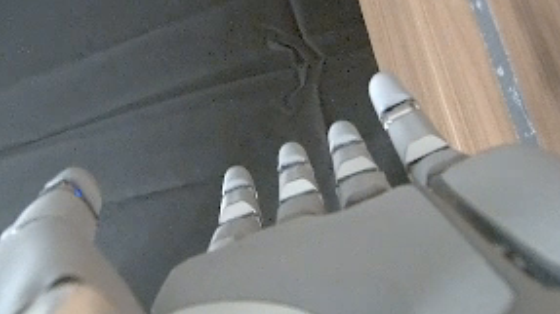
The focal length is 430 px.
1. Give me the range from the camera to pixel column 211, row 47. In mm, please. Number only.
547
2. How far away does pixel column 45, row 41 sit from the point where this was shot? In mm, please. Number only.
563
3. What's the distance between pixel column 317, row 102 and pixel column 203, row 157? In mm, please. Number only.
152
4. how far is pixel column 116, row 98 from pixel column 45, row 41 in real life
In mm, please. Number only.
137
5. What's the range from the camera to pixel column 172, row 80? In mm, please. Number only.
544
